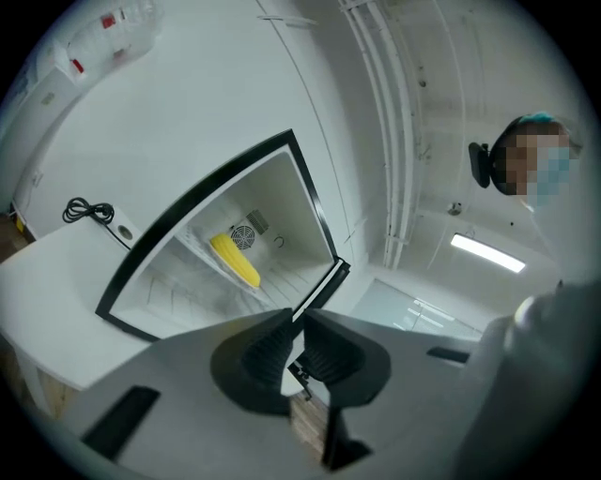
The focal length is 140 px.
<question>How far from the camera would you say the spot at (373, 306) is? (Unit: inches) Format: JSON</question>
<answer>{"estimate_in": 101.4}</answer>
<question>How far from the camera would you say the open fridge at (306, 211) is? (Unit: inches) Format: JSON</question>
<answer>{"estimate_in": 13.1}</answer>
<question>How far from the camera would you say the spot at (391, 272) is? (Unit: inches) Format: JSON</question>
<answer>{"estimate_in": 104.9}</answer>
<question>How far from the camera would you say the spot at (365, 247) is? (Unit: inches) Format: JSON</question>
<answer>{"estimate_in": 95.8}</answer>
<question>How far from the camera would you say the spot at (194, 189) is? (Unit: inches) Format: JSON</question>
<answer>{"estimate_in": 6.2}</answer>
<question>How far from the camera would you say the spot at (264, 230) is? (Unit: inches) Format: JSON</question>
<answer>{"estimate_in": 19.1}</answer>
